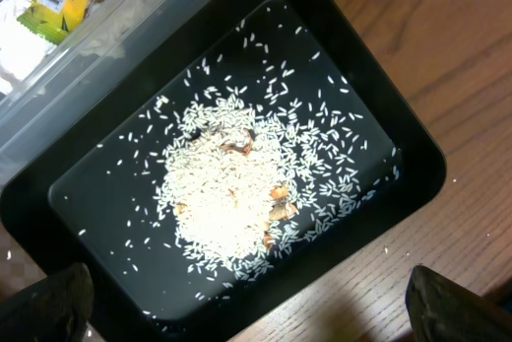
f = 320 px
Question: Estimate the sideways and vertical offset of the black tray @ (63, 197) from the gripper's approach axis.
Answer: Left by 14.9 centimeters / down by 5.2 centimeters.

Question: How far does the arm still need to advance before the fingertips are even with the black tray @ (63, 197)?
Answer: 15.5 centimeters.

